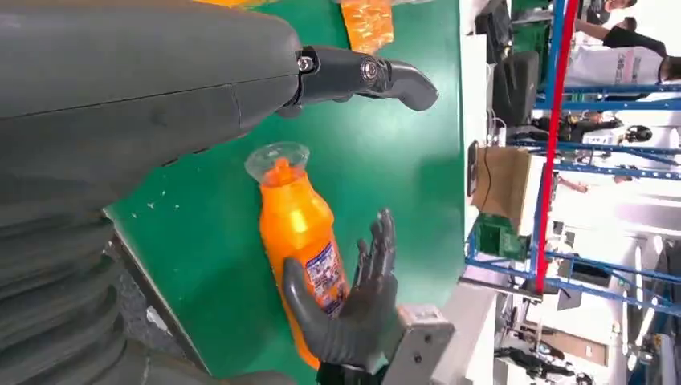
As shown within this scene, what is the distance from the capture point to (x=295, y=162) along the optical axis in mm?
314

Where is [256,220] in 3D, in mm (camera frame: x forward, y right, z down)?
(367, -95, 28)

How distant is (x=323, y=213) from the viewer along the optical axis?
335mm

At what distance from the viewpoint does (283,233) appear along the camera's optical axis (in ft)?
1.049

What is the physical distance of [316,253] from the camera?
334 millimetres

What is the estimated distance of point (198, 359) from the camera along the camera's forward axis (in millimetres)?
337

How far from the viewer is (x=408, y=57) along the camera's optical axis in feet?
1.902

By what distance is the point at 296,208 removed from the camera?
0.319m

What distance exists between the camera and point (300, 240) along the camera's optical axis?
321mm

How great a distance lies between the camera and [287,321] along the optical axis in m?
0.433
